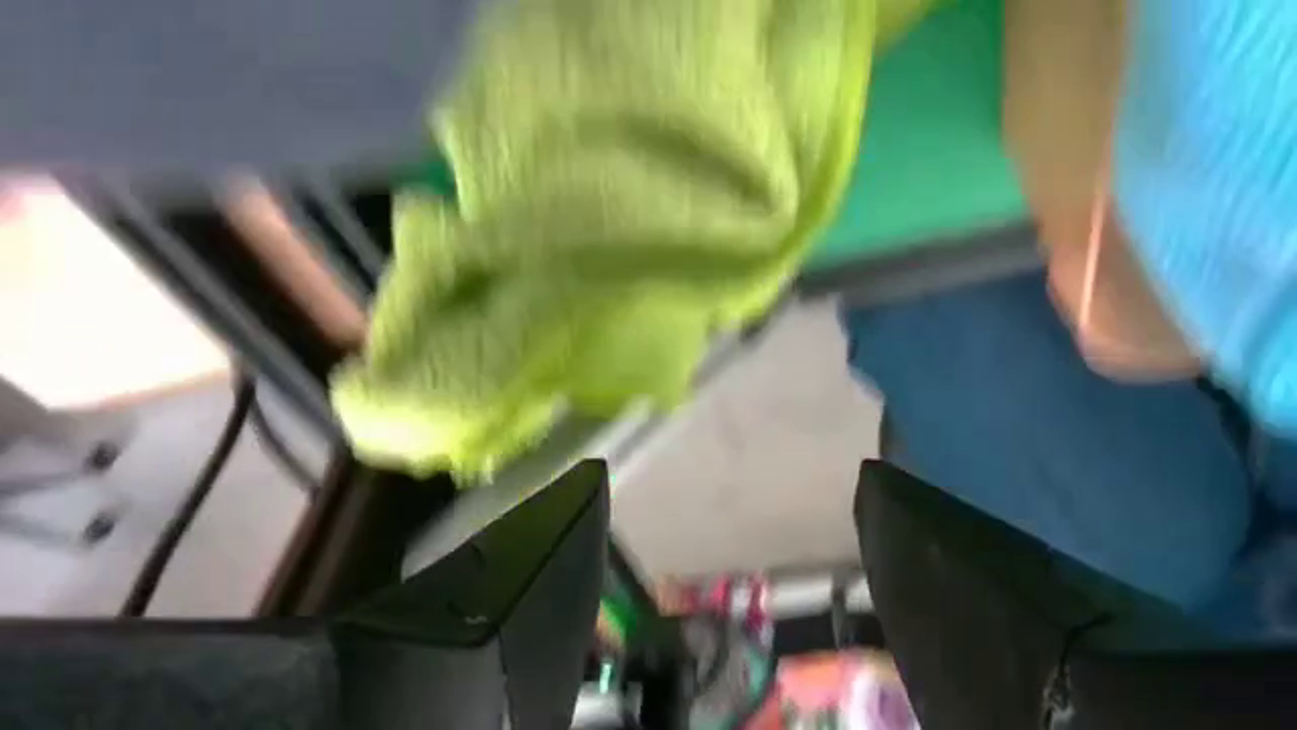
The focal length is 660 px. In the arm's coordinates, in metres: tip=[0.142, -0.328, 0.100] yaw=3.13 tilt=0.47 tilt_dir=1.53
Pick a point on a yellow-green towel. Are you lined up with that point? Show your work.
Yellow-green towel: at (606, 203)
Spot straight below the gripper: (698, 177)
Offset right in the picture ≈ -0.019 m
Offset up in the picture ≈ 0.030 m (measured parallel to the ground, though from here the point appears below the landing spot)
Picture right, in the arm's axes = (cos(yaw), sin(yaw)) = (cos(3.13), sin(3.13)) = (-1.000, 0.012)
Picture up, in the arm's axes = (-sin(yaw), cos(yaw)) = (-0.012, -1.000)
Move = offset right × picture right + offset up × picture up = -0.019 × (-1.000, 0.012) + 0.030 × (-0.012, -1.000) = (0.019, -0.030) m
Target = tip + move = (0.142, -0.328) + (0.019, -0.030) = (0.161, -0.358) m
Length of the move = √(0.019² + (-0.030)²) = 0.036 m
Lined up (within 0.02 m)? 0.036 ≥ 0.02, so no
